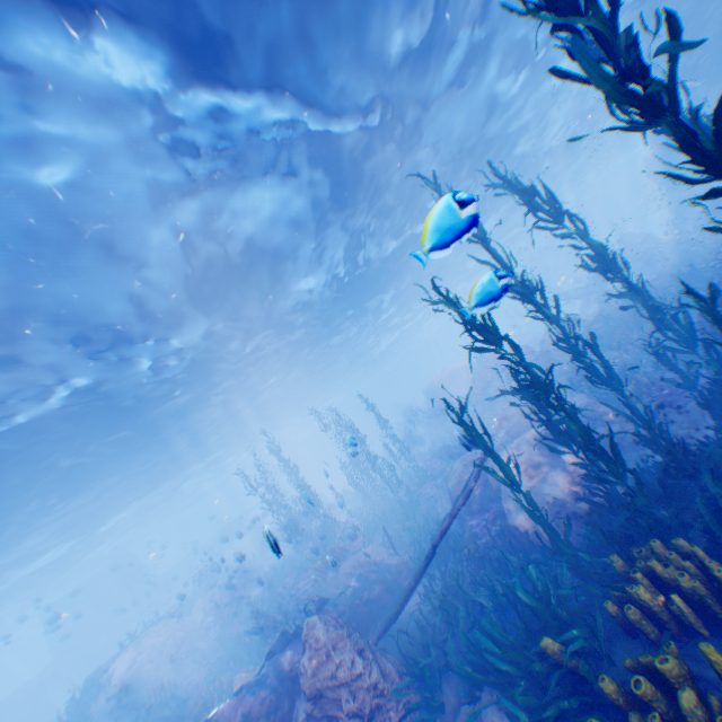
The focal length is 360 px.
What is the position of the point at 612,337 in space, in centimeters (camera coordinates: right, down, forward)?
(1097, -101, 1578)

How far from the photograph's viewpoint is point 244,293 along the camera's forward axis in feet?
52.2

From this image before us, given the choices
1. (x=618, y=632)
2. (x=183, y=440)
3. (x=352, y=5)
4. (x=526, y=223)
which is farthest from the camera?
(x=526, y=223)

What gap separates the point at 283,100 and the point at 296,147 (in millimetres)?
1562

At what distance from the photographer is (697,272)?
1398cm

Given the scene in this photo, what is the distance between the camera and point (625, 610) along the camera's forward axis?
14.2 ft

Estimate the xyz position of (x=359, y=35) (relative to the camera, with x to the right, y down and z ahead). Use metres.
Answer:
(-0.04, -8.35, 9.27)

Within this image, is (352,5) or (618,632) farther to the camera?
(352,5)

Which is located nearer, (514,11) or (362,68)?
(514,11)

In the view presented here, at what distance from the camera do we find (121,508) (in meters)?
32.2

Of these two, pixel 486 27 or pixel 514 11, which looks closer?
pixel 514 11

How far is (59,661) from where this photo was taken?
34688 millimetres

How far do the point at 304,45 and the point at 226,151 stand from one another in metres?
3.12

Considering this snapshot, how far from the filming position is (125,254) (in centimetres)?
1028

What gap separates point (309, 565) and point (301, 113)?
19.5 m

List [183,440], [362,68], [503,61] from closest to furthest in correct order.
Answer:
[362,68] → [503,61] → [183,440]

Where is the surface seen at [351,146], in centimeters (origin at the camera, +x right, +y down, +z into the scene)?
(-33, -741, 1245)

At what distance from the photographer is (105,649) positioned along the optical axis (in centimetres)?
3553

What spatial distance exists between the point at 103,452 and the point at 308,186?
18568mm

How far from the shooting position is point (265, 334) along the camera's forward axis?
20.9 m

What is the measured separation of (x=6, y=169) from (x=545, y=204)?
11114 millimetres

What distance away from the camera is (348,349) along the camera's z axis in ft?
120

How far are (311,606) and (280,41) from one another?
17274mm
